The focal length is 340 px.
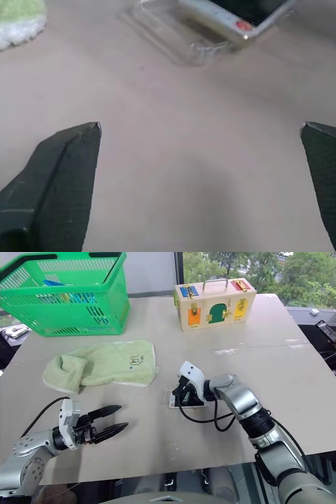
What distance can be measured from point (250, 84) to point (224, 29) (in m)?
0.04

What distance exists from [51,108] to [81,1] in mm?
93

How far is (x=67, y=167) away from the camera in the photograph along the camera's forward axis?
0.07 meters

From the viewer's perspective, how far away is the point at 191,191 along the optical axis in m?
0.13

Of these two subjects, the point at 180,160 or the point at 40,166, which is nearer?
the point at 40,166

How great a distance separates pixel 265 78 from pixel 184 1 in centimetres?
7.0

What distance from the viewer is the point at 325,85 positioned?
0.21m

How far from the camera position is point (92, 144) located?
0.10 m

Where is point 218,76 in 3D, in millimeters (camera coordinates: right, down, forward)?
(28, -28, 190)

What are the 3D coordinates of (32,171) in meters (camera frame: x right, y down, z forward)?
(-0.027, 0.009, 0.069)

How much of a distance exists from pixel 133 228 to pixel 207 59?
0.12 m

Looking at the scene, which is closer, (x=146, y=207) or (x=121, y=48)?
(x=146, y=207)

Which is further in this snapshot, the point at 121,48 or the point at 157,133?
the point at 121,48

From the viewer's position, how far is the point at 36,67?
0.525 feet

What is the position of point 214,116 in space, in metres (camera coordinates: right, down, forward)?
(0.023, -0.005, 0.167)

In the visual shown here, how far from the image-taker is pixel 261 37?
0.750 feet

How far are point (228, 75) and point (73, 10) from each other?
0.10 meters

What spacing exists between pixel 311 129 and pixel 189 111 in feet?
0.25

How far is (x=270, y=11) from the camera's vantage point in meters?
0.23

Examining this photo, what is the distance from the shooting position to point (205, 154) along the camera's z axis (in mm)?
148

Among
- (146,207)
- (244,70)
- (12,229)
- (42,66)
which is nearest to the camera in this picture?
(12,229)

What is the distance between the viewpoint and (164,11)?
221 millimetres

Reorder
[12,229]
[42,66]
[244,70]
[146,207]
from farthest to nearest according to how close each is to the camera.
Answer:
[244,70] > [42,66] > [146,207] > [12,229]
